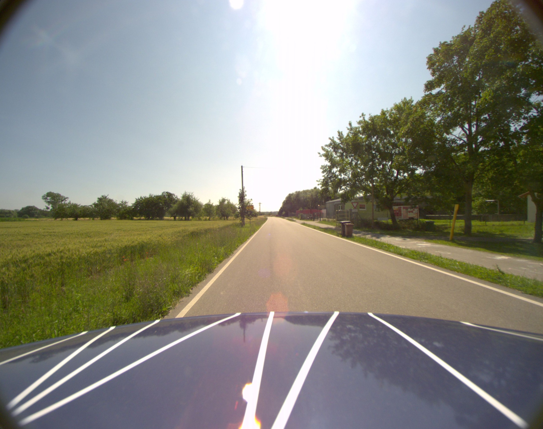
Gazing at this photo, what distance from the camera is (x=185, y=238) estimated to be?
10039mm

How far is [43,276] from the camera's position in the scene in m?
3.93

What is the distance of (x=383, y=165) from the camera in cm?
2164

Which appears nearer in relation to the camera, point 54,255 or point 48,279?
point 48,279

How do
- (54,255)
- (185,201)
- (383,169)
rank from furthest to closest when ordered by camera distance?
(185,201) → (383,169) → (54,255)

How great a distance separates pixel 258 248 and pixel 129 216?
64.0 meters

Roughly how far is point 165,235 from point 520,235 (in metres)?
26.6

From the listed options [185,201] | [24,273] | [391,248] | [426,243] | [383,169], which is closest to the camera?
[24,273]

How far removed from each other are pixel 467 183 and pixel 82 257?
64.9ft

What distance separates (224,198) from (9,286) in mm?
64358

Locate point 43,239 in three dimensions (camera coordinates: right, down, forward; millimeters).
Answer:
(-13202, 1321, 10980)

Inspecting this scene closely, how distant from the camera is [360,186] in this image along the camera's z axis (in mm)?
21576

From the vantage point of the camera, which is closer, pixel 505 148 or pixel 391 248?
pixel 391 248

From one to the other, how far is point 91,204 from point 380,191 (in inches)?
3135

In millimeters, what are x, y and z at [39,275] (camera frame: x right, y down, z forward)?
(-4936, 1240, 4033)

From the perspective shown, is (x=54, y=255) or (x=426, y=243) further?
(x=426, y=243)

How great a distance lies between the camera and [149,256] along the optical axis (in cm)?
714

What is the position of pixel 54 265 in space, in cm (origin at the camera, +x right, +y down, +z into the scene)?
(-490, 110, 428)

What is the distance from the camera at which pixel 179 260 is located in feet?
18.2

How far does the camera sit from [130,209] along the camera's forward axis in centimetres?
5562

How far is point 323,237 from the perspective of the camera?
13743 millimetres

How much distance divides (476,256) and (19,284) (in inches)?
496

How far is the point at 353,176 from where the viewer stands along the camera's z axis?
25705 mm
